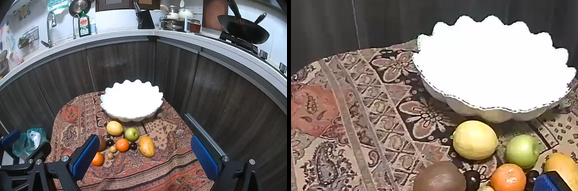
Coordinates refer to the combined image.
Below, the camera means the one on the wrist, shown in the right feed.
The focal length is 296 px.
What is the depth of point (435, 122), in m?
0.475
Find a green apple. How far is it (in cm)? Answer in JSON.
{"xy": [522, 150], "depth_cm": 37.4}
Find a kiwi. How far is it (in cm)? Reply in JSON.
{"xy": [439, 184], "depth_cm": 33.7}
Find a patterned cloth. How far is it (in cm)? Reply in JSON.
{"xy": [338, 137], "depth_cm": 45.2}
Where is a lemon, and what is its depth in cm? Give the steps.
Position in the image: (476, 140)
Endpoints: (452, 140), (498, 140)
Apparent size = 498 - 452 = 46 px
Actual size ~ 6.4 cm
Depth = focal length * actual size / apparent size = 296 * 6.4 / 46 = 41.2 cm
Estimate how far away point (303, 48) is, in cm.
66.9
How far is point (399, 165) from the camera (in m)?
0.407
